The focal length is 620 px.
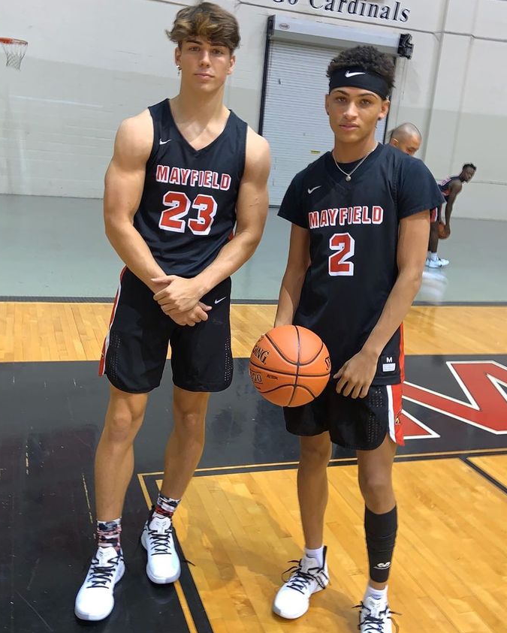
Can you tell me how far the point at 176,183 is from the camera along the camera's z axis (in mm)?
1916

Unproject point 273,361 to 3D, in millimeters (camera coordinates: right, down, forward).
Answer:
(57, 132, 1818)

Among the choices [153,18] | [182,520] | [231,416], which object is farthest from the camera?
[153,18]

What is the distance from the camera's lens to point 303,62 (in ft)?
40.1

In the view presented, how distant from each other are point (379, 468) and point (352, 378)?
0.30m

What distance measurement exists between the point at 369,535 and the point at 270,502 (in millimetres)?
843

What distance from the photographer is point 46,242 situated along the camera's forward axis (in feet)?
24.8

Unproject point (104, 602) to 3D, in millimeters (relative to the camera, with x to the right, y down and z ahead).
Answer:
(-458, 882, 1916)

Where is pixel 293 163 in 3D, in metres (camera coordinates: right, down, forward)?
(0.82, -3.14, 12.78)

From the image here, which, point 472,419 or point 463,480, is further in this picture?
point 472,419

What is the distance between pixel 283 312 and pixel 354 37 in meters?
11.8

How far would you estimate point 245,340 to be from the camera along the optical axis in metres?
4.69

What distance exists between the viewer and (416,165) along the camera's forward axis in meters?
1.76

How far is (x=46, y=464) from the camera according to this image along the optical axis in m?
2.78

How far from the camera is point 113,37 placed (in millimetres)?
10661

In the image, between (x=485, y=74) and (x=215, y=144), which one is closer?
(x=215, y=144)

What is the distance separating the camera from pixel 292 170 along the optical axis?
41.9 feet

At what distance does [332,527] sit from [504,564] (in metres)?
0.65

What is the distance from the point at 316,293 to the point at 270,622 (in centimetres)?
105

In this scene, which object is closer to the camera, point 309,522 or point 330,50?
point 309,522

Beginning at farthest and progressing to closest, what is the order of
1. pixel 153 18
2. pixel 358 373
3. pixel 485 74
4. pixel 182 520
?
pixel 485 74
pixel 153 18
pixel 182 520
pixel 358 373

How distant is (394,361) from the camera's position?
1842 mm

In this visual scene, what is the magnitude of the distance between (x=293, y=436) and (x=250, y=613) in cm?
133
